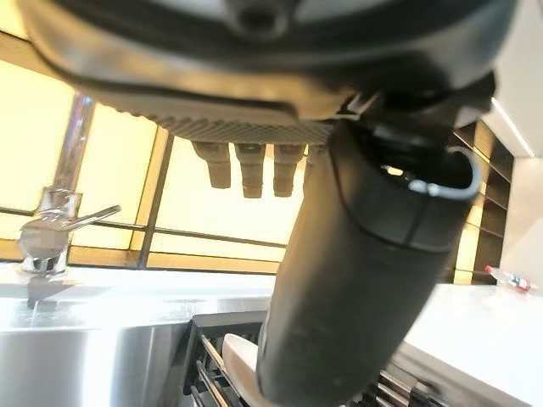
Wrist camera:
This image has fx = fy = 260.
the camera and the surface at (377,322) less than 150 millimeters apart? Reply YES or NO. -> YES
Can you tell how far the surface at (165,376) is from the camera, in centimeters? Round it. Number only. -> 35
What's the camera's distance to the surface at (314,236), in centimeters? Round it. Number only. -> 7
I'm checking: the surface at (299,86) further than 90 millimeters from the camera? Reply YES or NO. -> NO
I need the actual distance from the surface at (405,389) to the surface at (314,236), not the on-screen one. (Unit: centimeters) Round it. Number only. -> 38
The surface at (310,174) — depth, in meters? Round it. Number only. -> 0.07
